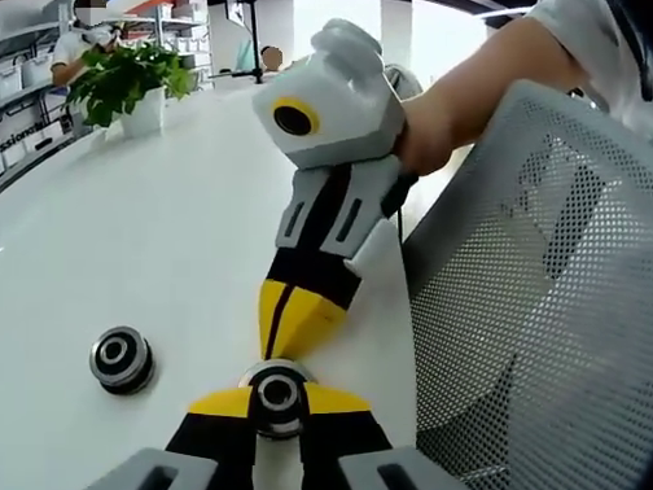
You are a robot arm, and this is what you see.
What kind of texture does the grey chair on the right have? Mesh with many small holes
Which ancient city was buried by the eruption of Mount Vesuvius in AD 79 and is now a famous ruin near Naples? Pompeii
what depth is the metal wheel at pixel x=277, y=389 at
In centimetres, please. Just the number. 12.2
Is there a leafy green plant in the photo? Yes, there is a leafy green plant in a white pot.
I'm checking: pixel x=504, y=355 further than 27 centimetres from the camera? No.
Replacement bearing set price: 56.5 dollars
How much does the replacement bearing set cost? The replacement bearing set costs 56.5 dollars.
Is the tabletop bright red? No, it's white
